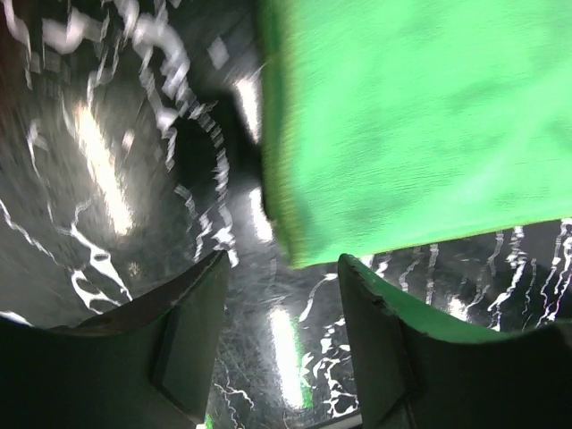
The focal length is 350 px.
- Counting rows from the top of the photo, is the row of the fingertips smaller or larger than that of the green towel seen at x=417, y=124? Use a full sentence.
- The row number is larger for the fingertips.
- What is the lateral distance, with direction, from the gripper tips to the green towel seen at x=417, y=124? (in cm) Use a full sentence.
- The side-to-side move that centers the gripper on the green towel seen at x=417, y=124 is 6.9cm right.
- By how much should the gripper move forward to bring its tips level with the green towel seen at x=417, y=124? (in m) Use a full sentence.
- The fingertips would draw even with the green towel seen at x=417, y=124 after a forward move of 0.072m.
